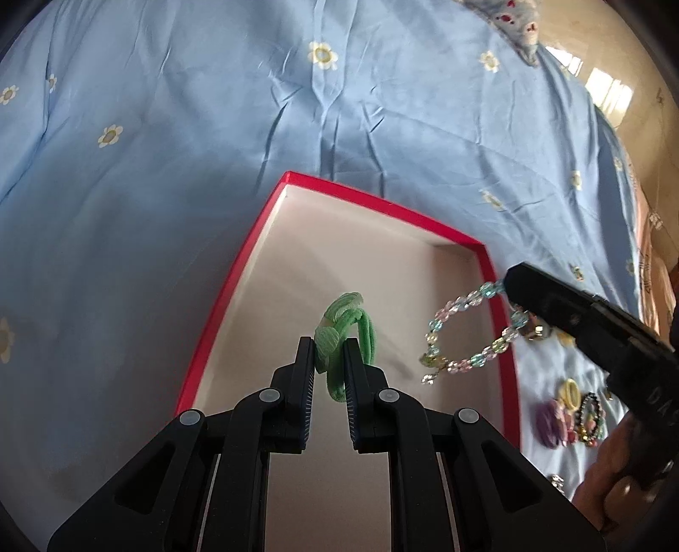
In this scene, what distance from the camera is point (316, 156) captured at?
294 millimetres

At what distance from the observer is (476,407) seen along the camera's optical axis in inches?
6.08

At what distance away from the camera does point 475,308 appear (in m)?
0.209

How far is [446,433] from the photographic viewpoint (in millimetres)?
64

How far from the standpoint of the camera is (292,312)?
0.167 meters

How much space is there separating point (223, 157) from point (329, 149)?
0.431 ft

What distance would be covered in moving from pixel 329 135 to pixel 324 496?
1.218ft

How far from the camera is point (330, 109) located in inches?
11.87

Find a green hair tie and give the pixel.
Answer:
[346, 327]

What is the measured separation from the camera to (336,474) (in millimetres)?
115

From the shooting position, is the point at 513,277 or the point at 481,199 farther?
the point at 481,199

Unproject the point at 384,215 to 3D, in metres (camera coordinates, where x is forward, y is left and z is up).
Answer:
(0.229, -0.052, 0.058)

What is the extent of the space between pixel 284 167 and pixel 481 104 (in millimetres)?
365

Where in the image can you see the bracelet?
(462, 339)

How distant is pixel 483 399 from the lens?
0.159 meters

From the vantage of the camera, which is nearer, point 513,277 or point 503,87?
point 513,277

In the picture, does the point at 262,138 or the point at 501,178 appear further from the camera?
the point at 501,178

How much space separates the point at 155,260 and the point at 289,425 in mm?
169

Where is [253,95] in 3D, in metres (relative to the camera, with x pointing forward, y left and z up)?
(0.273, 0.098, 0.243)

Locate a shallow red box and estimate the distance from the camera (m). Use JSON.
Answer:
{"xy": [238, 271], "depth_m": 0.148}
